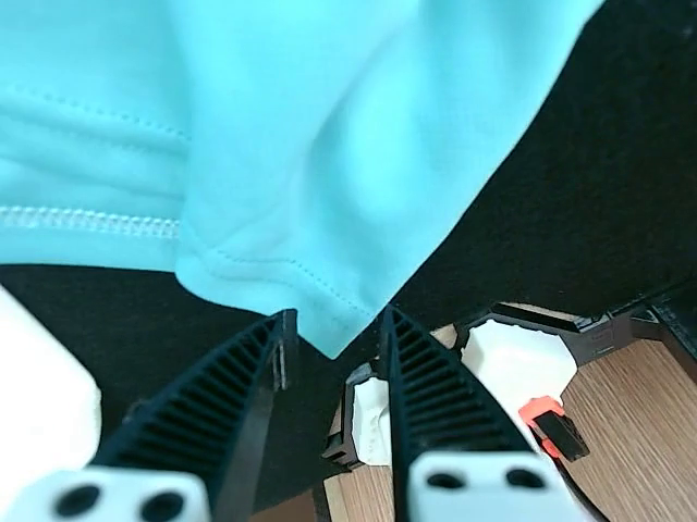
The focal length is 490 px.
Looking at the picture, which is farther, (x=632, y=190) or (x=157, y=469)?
(x=632, y=190)

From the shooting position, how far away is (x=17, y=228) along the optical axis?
122 millimetres

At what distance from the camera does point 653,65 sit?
0.14m

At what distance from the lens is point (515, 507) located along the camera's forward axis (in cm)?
7.1

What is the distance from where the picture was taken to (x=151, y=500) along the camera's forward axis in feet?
0.23

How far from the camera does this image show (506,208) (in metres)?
0.16

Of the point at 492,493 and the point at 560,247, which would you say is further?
the point at 560,247

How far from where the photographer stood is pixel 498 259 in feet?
0.58

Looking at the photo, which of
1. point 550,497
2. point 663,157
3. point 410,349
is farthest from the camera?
point 663,157

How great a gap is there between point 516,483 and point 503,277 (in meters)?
0.12

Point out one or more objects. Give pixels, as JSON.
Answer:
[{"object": "teal cloth", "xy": [273, 143]}]

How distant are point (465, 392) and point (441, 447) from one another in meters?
0.01

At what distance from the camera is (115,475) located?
0.07 metres

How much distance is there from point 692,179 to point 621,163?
0.04 m

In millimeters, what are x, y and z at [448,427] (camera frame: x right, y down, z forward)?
(20, 31, 88)

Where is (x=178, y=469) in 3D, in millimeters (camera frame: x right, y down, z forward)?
(-26, 35, 82)

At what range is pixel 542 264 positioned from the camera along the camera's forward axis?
0.19 meters
